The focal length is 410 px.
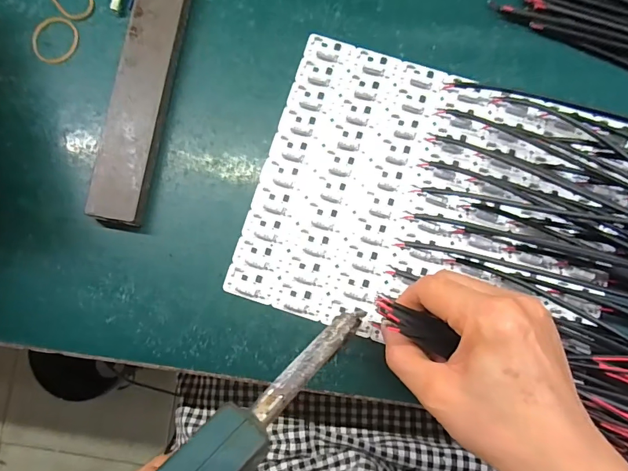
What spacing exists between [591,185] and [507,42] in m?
0.12

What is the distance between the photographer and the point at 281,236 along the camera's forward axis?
0.28 m

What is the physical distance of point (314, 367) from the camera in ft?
0.70

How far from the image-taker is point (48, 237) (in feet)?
0.92

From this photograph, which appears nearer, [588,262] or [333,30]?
[588,262]

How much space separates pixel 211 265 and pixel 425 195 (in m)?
0.16

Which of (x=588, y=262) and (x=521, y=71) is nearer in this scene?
(x=588, y=262)

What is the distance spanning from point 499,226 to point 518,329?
4.57 inches

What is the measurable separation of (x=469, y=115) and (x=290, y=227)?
15.0 cm

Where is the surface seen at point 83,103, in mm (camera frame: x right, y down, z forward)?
(-169, -96, 298)

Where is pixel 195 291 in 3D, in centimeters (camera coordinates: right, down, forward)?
(-8.3, 3.9, 27.8)

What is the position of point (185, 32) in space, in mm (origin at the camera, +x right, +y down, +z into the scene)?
(-95, -148, 306)

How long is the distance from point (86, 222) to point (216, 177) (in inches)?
3.82

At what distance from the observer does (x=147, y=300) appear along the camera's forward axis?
0.905ft

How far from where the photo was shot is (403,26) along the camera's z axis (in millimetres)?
316

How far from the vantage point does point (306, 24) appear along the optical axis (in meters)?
0.31

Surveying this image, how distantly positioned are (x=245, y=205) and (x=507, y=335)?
0.18 metres

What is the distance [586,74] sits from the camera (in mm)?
312

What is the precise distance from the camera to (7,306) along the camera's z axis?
272 mm

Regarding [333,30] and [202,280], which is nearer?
[202,280]

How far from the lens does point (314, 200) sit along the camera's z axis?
290 millimetres
